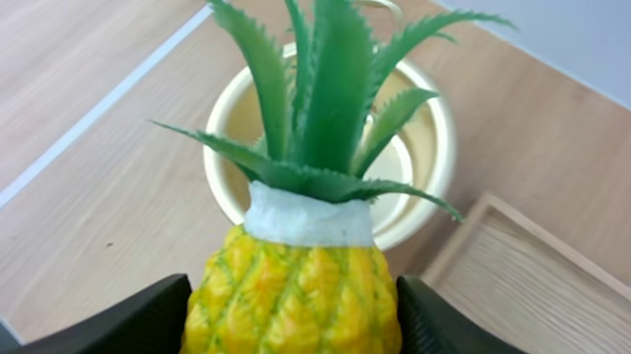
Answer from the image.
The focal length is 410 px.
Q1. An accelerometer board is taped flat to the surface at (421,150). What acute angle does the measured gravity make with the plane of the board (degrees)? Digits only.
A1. 8

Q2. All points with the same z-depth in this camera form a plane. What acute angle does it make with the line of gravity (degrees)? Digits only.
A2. 68

